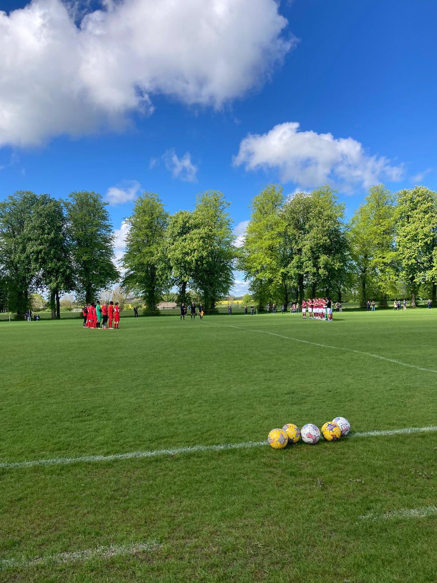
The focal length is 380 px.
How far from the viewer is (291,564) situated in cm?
261

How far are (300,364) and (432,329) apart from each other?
13.5 metres

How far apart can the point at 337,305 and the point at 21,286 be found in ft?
136

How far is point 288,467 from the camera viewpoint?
417 centimetres

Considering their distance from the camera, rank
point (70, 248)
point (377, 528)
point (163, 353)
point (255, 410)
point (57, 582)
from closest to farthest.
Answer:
point (57, 582) < point (377, 528) < point (255, 410) < point (163, 353) < point (70, 248)

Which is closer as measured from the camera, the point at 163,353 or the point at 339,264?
the point at 163,353

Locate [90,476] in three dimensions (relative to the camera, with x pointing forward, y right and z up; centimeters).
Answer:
(405, -135, -195)

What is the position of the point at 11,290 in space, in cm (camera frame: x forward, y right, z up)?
(4958, -2669, 13)

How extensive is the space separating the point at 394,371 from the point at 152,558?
26.8ft

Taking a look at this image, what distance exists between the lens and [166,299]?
6078 cm

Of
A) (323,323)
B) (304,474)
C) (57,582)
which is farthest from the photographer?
(323,323)

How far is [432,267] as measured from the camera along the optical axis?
171ft

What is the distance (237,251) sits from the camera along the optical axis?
2274 inches

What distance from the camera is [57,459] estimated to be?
4492 mm

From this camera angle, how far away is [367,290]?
59688 mm

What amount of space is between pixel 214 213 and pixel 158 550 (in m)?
56.8

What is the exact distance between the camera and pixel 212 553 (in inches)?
108

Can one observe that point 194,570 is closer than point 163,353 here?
Yes

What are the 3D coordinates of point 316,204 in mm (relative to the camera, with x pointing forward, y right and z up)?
(56061, 14298, 12614)

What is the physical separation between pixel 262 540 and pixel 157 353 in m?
10.9

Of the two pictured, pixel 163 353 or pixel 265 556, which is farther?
pixel 163 353

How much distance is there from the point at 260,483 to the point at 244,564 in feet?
3.82

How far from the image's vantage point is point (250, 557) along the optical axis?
106 inches
